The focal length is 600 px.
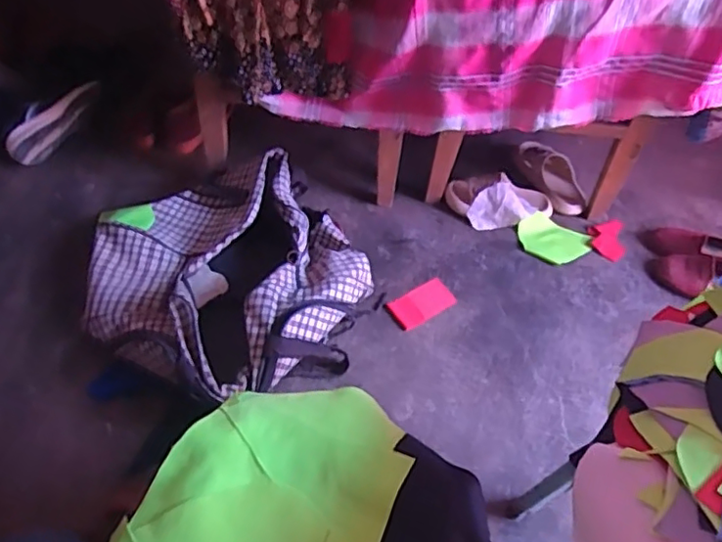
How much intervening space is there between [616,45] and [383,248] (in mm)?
507

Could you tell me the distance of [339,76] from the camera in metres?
0.959

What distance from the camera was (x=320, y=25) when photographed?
903 millimetres

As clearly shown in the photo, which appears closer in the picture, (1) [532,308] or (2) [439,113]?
(2) [439,113]

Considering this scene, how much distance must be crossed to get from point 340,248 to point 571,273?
452 mm

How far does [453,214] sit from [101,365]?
0.692 m

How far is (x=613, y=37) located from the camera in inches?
32.59

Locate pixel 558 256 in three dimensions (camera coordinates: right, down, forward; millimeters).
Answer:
(384, -28, 1176)

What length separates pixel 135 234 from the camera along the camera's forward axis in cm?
97.9

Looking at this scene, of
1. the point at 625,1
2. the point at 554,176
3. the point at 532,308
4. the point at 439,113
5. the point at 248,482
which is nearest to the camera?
the point at 248,482

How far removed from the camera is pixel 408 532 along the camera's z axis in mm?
569

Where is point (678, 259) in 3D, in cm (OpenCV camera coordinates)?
(60.5, -2.1, 114.9)

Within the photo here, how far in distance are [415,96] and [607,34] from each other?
0.277m

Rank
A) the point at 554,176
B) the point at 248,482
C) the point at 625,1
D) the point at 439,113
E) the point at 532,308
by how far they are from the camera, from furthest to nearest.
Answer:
1. the point at 554,176
2. the point at 532,308
3. the point at 439,113
4. the point at 625,1
5. the point at 248,482

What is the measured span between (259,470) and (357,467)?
96mm

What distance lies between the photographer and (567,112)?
90.8cm

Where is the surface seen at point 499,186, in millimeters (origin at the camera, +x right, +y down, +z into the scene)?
(271, -166, 1180)

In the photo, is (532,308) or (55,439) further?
(532,308)

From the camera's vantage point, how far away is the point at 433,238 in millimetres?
1161

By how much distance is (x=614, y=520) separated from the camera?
453 mm

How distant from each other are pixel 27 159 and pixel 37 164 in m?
0.019

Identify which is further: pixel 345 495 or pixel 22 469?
pixel 22 469

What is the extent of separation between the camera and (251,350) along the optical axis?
0.884 meters
